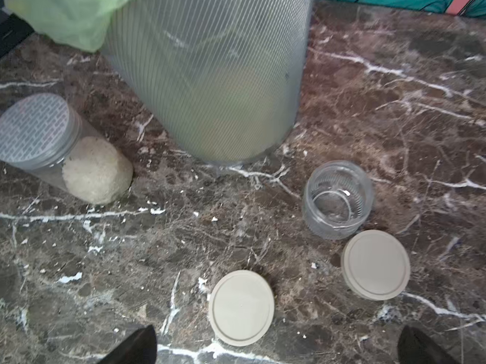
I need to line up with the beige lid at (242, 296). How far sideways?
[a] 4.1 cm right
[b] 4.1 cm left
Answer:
[b] 4.1 cm left
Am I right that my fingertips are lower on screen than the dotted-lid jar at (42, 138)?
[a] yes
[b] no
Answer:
[a] yes
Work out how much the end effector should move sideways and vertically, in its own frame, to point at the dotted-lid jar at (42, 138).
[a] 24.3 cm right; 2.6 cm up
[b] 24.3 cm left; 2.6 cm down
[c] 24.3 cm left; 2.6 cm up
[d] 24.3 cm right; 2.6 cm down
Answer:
[c] 24.3 cm left; 2.6 cm up
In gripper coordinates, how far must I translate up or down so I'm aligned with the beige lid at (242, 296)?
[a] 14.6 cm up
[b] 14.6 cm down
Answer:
[b] 14.6 cm down
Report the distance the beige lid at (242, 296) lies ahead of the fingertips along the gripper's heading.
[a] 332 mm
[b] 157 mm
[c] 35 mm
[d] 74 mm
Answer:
[b] 157 mm
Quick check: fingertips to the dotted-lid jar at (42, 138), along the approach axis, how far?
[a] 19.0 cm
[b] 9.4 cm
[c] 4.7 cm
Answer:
[a] 19.0 cm
